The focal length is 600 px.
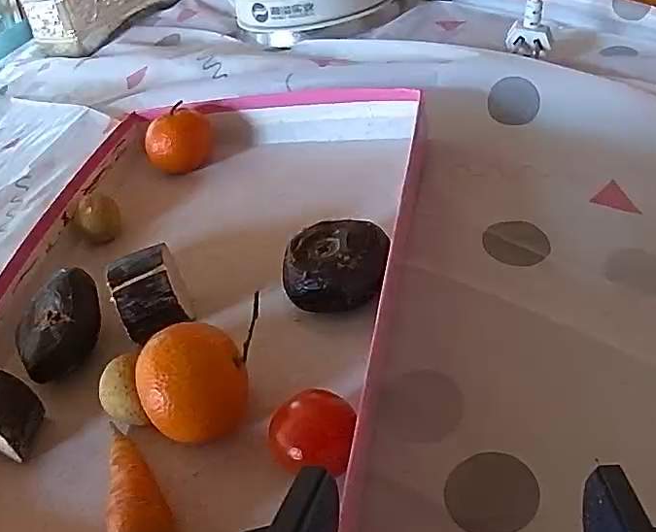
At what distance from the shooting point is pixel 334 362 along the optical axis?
222 millimetres

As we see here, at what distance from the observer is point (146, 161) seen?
0.35m

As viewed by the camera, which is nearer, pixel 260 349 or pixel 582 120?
pixel 260 349

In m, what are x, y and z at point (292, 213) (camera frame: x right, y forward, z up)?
(-0.018, 0.294, 0.026)

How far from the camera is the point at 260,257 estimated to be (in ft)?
0.90

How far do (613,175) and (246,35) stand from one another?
0.35 meters

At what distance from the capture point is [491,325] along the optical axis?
0.22 metres

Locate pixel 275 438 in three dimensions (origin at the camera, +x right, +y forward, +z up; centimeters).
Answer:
(-1.7, 18.0, -5.3)

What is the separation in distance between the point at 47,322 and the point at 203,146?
0.477 feet

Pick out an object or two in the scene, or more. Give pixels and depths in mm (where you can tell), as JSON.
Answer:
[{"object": "small orange", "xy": [179, 142], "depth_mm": 328}, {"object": "pink-rimmed tray", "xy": [410, 185]}, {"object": "red tomato", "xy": [310, 430], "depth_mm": 176}, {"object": "carrot", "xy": [138, 496], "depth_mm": 176}]

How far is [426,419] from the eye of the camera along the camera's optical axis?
0.20 meters

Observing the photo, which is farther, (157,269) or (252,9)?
(252,9)

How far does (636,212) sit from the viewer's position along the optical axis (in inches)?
10.38

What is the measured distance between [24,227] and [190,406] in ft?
0.78

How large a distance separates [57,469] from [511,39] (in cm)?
37.3

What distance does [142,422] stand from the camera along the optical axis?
0.670ft

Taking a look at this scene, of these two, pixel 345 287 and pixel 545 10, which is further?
pixel 545 10

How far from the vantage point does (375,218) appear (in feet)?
0.92
